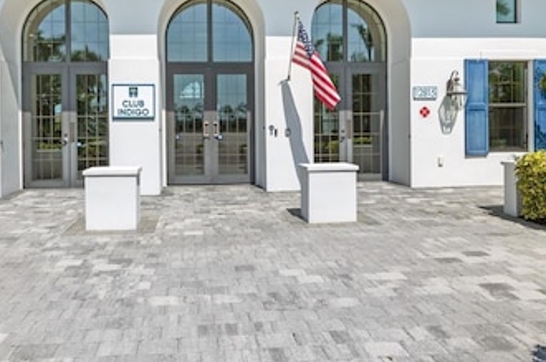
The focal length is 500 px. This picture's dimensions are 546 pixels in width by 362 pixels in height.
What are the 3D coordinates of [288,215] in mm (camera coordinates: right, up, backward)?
(226, -546, -8409)

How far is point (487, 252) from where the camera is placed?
6.47 m

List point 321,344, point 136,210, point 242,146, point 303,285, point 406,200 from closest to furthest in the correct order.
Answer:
point 321,344 < point 303,285 < point 136,210 < point 406,200 < point 242,146

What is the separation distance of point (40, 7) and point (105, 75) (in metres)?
2.14

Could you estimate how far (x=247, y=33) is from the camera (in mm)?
11511

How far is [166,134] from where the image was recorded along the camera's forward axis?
1136 cm

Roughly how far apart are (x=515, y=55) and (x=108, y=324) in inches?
426

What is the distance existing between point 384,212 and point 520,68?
5707mm

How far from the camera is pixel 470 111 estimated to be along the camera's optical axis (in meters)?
11.6

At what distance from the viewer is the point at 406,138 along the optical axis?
11752mm

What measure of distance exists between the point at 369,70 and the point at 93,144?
671cm

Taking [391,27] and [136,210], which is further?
[391,27]

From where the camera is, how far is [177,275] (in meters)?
5.40

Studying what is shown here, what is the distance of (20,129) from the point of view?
1074cm

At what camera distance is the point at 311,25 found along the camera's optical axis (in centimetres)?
1158

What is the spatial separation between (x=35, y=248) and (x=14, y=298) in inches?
71.5

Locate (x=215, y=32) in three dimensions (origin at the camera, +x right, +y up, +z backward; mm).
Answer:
(-1341, 3467, -11363)

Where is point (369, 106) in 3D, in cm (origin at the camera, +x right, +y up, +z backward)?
(227, 181, -1223)

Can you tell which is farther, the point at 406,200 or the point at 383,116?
the point at 383,116

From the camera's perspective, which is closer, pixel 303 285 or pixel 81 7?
pixel 303 285

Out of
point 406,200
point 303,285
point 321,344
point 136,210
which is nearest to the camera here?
point 321,344

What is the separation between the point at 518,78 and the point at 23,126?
11.3 metres

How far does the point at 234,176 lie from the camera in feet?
39.0
